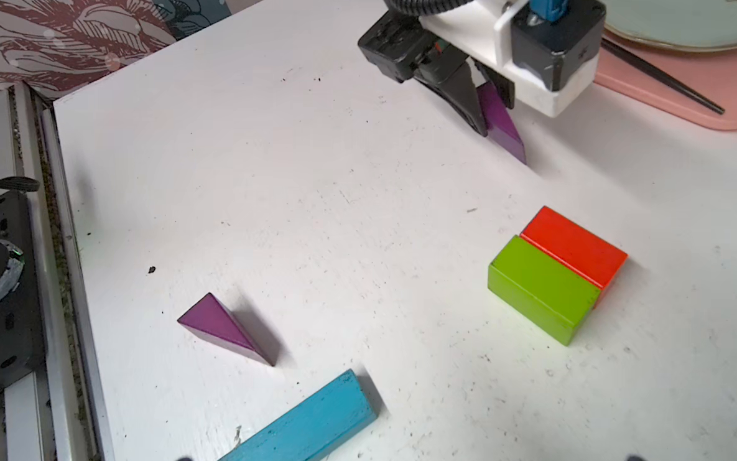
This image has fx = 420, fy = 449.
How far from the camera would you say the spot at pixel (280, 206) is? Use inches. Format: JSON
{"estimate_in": 14.4}

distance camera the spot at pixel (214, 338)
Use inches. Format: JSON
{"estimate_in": 11.1}

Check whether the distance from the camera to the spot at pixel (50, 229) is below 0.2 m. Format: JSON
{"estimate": false}

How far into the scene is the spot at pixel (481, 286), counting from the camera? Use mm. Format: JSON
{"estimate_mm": 282}

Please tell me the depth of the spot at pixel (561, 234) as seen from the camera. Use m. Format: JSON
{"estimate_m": 0.256}

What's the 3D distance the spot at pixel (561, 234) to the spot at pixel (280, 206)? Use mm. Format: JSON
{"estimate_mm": 226}

